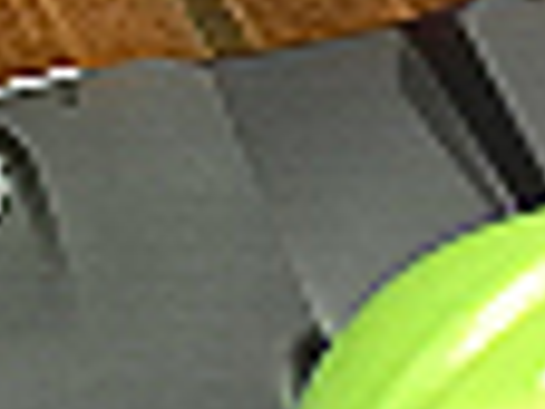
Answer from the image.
The point at x=209, y=160 is less than 0.8 metres from camera, true?
A: Yes B: No
Answer: A: Yes
Kindly provide the distance between the point at x=374, y=14 and the point at x=102, y=335.
A: 0.603 metres B: 0.175 metres C: 0.264 metres D: 0.399 metres
Answer: A: 0.603 metres
Let me know the depth of the point at x=462, y=150.
A: 0.405 metres B: 0.263 metres C: 0.623 metres
Answer: C: 0.623 metres
Measure the point at x=189, y=219 to the point at x=92, y=180, straight line.
A: 0.060 metres B: 0.030 metres
Answer: A: 0.060 metres
